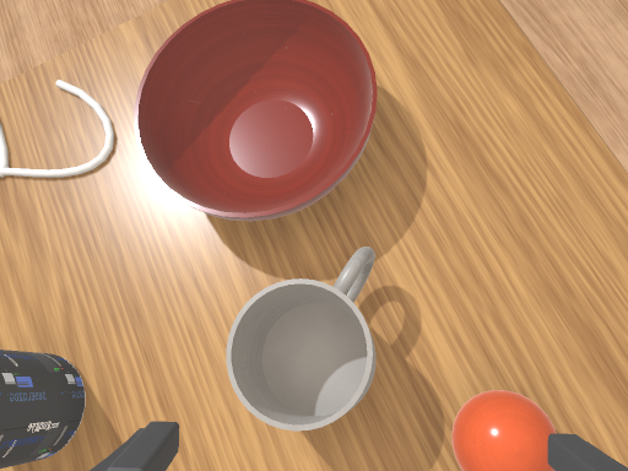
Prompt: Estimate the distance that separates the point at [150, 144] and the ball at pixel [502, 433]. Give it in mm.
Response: 291

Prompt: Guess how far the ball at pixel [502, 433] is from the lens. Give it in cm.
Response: 27.6

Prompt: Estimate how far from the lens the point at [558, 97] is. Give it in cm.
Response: 38.4

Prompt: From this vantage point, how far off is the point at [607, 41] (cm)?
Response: 114.0

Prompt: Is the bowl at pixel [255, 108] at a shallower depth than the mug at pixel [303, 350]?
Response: nope

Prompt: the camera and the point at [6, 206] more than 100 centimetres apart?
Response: nope

